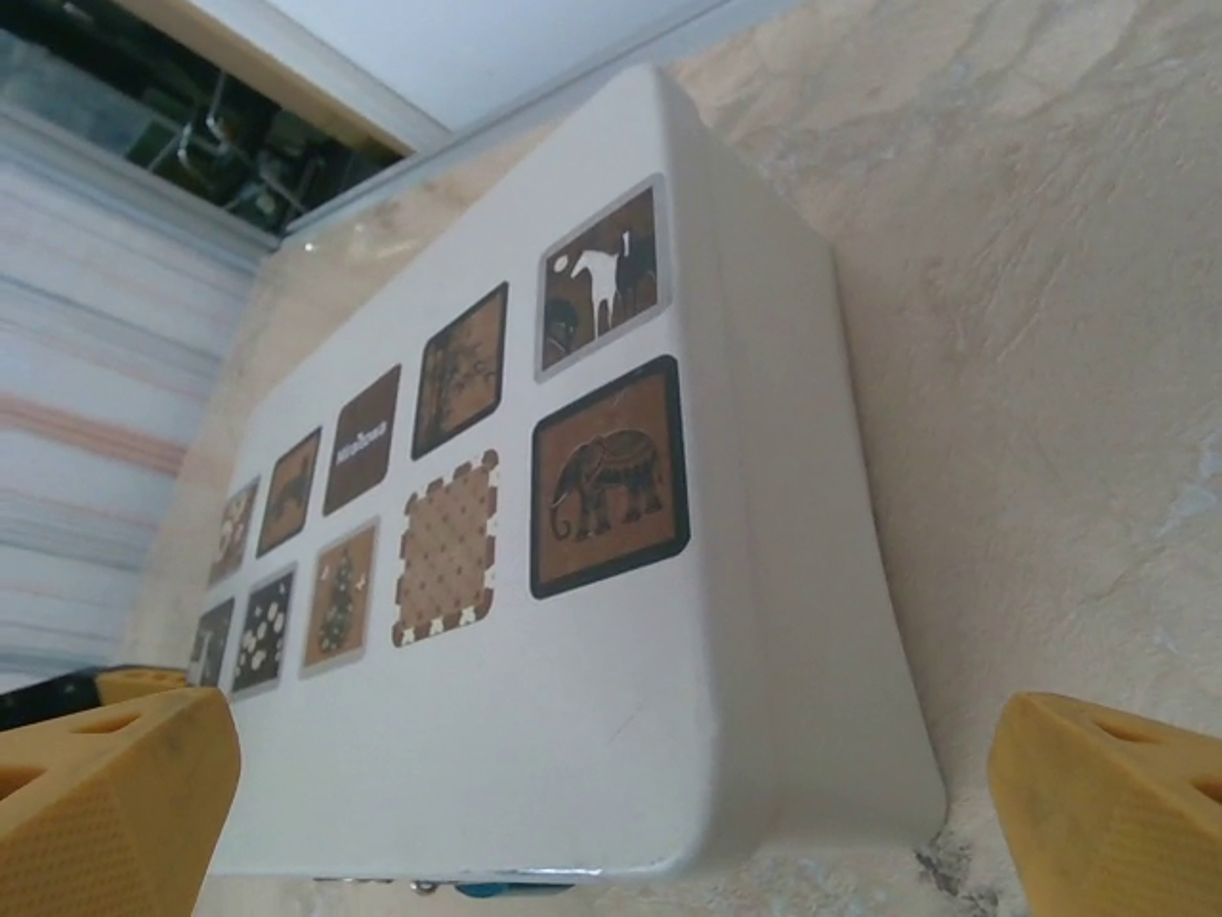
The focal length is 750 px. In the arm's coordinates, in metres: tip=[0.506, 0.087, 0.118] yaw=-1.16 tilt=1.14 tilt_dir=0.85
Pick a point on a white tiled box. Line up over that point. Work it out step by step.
White tiled box: pixel (659, 686)
Spot straight below the gripper: (737, 747)
Gap right in the picture ≈ -0.009 m
Gap up in the picture ≈ 0.008 m
Picture right, in the arm's axes = (cos(yaw), sin(yaw)) = (cos(-1.16), sin(-1.16)) = (0.399, -0.917)
Picture up, in the arm's axes = (-sin(yaw), cos(yaw)) = (0.917, 0.399)
Move = gap right × picture right + gap up × picture up = -0.009 × (0.399, -0.917) + 0.008 × (0.917, 0.399) = (0.004, 0.011) m
Goal = tip + move = (0.506, 0.087) + (0.004, 0.011) = (0.510, 0.098) m
Length of the move = √(0.004² + 0.011²) = 0.012 m
Lined up before the move (within 0.02 m)? 0.012 < 0.02, so yes
